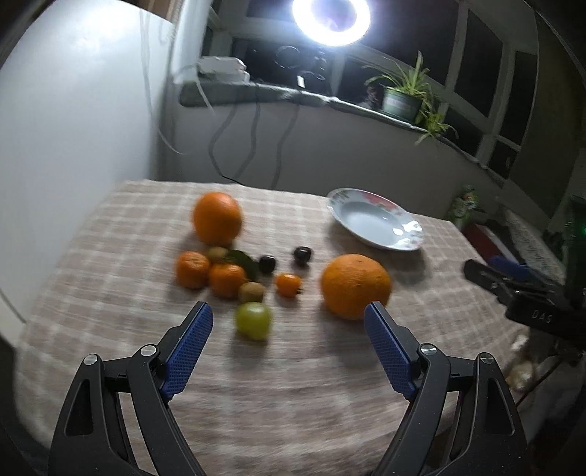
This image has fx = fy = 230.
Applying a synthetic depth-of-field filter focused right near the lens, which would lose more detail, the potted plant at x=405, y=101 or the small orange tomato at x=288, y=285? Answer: the potted plant
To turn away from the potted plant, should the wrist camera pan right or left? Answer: left
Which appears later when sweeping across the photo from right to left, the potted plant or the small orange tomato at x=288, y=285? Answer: the small orange tomato
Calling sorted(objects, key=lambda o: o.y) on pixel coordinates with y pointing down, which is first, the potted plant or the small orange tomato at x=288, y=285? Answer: the potted plant
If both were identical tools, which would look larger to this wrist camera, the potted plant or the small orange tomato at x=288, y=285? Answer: the small orange tomato
